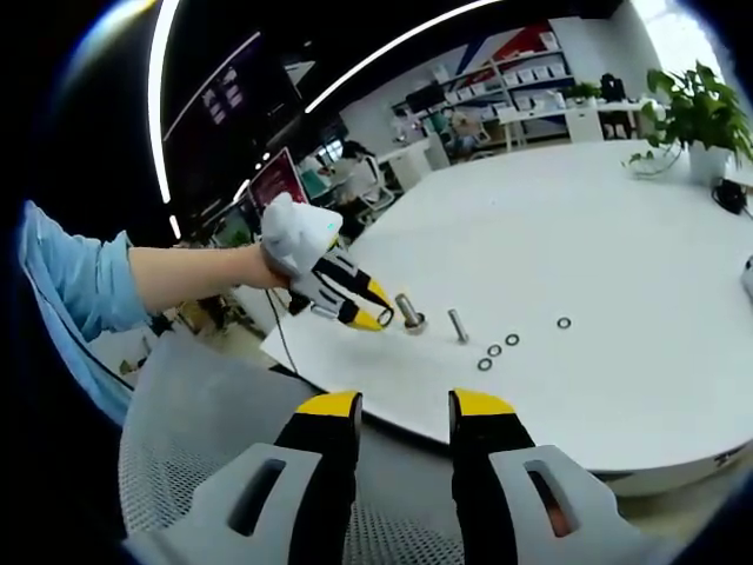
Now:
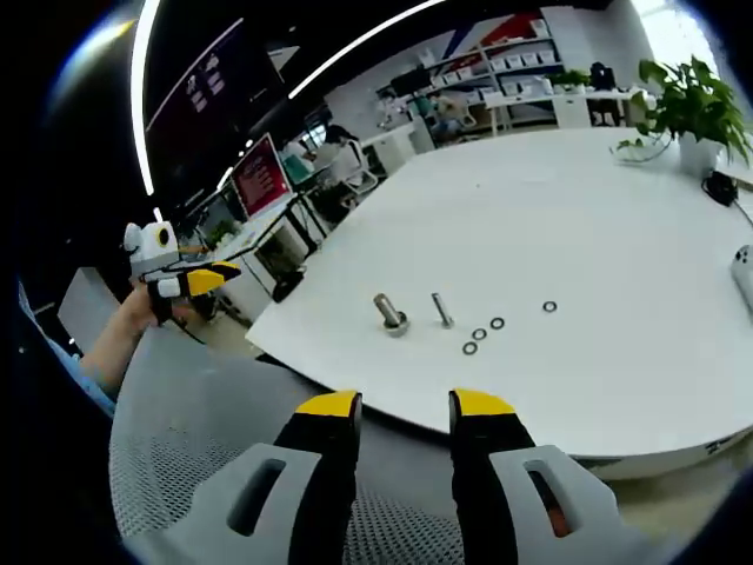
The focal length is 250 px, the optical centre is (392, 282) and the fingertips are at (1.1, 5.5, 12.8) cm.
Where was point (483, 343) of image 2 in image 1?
[498, 359]
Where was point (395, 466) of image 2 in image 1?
[400, 478]
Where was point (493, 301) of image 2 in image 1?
[508, 318]
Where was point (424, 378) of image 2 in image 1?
[436, 392]
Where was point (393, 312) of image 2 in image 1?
[412, 312]
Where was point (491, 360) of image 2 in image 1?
[506, 376]
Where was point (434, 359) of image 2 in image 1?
[448, 375]
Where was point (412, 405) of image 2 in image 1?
[420, 418]
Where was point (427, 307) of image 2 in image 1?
[444, 323]
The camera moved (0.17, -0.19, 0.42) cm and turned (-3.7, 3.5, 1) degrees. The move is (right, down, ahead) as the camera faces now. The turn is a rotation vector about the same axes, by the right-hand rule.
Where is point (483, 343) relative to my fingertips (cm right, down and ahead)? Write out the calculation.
In image 1: (498, 359)
Lens distortion: small
Without the rotation = (498, 359) rotated by (3.7, -3.5, -1) degrees = (480, 338)
Shift in y = 338 − 343 = -5 px, too small to triangulate
Estimated depth ≈ 29.0 cm
Right of the camera ≈ 11.4 cm
Down from the camera ≈ 7.6 cm
Offset = (right, down, depth) − fingertips = (11.4, 7.6, 29.0) − (1.1, 5.5, 12.8) = (10.3, 2.1, 16.2) cm
Would the fingertips close on that exact spot? no
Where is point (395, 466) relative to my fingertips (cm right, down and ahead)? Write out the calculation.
In image 1: (400, 478)
Lens distortion: too large to triangulate
Estimated depth ≈ 22.0 cm
Right of the camera ≈ 0.4 cm
Down from the camera ≈ 20.3 cm
Offset = (right, down, depth) − fingertips = (0.4, 20.3, 22.0) − (1.1, 5.5, 12.8) = (-0.7, 14.8, 9.2) cm
Would the fingertips close on that exact spot? no
